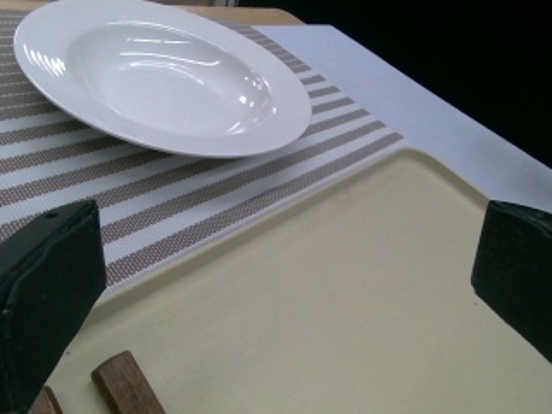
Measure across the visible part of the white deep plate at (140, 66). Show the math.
Actual size ≈ 20.2 cm
Edges: (18, 30), (306, 126)
Size in the image = sqrt((306 - 18)^2 + (126 - 30)^2) = 304 px
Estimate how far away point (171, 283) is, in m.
0.184
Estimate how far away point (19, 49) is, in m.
0.226
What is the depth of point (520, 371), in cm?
22.1
